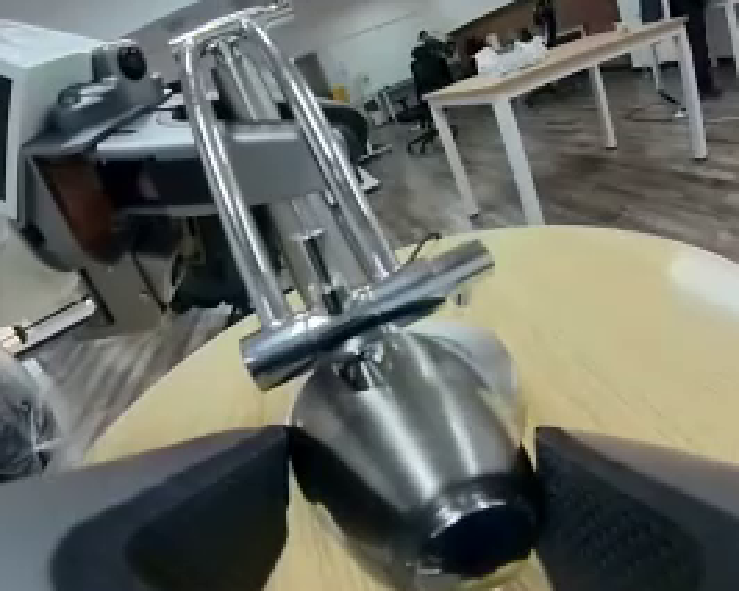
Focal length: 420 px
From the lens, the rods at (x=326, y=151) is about 14 centimetres away.
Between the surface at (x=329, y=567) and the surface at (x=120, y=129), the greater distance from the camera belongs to the surface at (x=329, y=567).
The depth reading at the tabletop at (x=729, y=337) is 21 centimetres.
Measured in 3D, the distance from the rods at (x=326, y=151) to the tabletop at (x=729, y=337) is 25 centimetres.
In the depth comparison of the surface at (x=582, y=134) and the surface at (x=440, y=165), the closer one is the surface at (x=582, y=134).
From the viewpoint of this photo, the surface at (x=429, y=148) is 467 centimetres away.
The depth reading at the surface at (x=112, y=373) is 250 centimetres.
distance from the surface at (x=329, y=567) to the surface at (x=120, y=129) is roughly 24 centimetres
